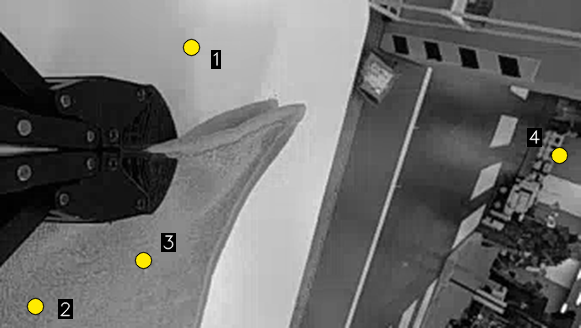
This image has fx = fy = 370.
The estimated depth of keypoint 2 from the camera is 0.247 m.
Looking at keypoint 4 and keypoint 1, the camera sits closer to keypoint 1.
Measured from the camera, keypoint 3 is 0.301 m away.
